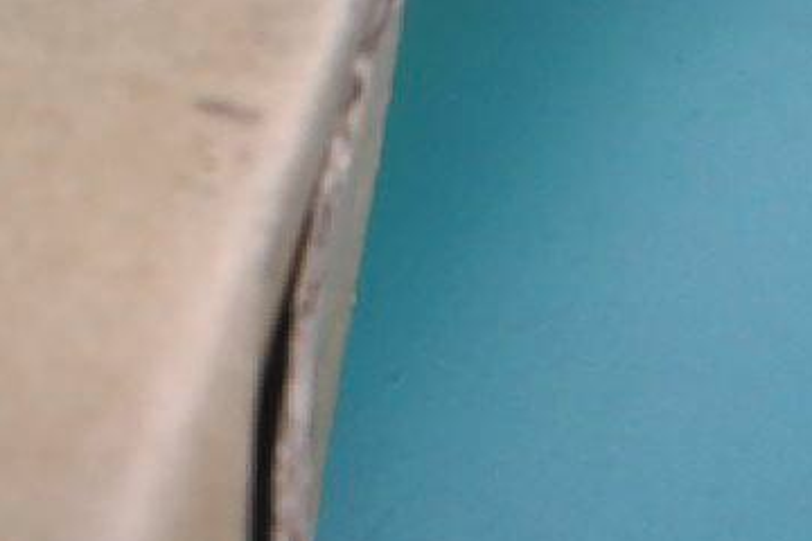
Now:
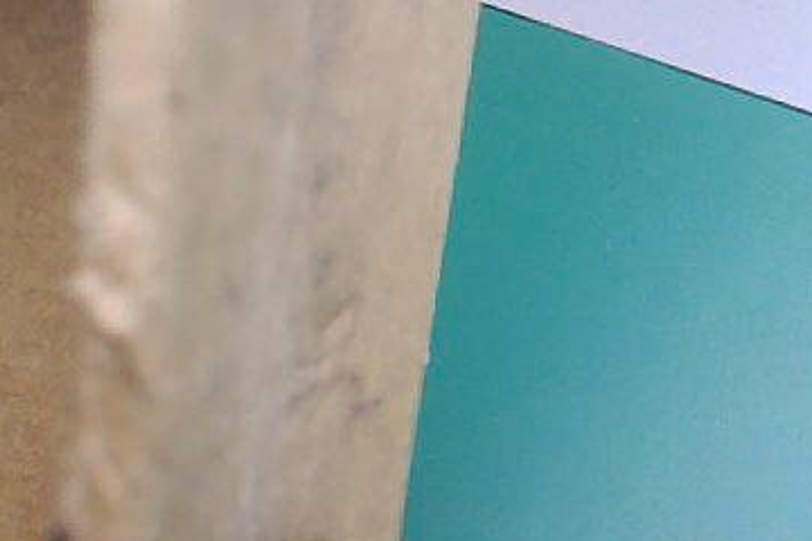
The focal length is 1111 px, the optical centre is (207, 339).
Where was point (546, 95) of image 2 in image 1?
out of view
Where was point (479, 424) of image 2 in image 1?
[578, 251]
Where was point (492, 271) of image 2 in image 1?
[559, 76]
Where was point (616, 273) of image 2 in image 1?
[716, 88]
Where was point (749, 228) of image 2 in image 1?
out of view
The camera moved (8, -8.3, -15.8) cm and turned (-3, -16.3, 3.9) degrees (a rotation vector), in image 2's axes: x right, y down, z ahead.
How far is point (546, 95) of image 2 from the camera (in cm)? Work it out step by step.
In image 1: out of view, so can't triangulate
Depth: about 50.1 cm
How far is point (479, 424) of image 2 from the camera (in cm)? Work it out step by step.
In image 1: (578, 251)
Lens distortion: small
Corrected for the turn = (578, 251) rotated by (3, 16.3, -3.9) degrees = (971, 132)
Shift in x = 971 - 479 = 492 px
Pixels from centre = 971 - 207 = 764 px
Depth = (focal length * move right - pixels from centre * move ahead) / shift = (1111 * 8 - 764 * (-15.8)) / 492 = (8888 - (-12071.2)) / 492 = 20959.2 / 492 = 42.6 cm
